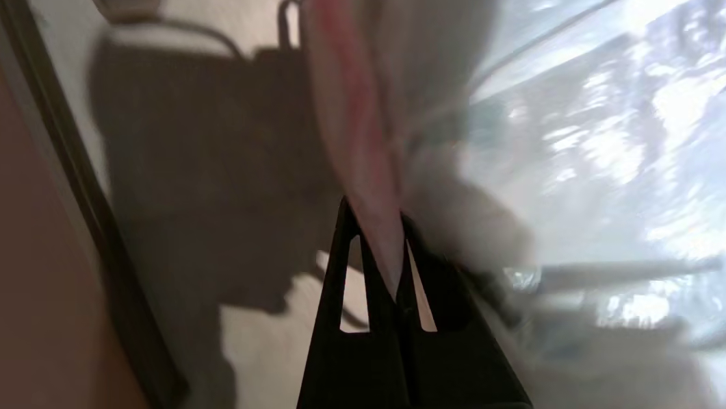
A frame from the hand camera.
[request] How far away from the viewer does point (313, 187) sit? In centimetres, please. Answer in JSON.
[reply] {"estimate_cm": 37.7}
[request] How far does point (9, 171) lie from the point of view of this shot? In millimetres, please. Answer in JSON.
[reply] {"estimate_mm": 307}
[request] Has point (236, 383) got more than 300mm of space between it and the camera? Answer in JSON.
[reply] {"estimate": true}
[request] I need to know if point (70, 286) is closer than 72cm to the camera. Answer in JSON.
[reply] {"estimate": true}
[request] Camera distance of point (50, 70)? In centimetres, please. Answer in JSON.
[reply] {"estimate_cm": 35.1}
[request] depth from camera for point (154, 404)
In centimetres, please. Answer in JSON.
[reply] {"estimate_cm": 40.6}
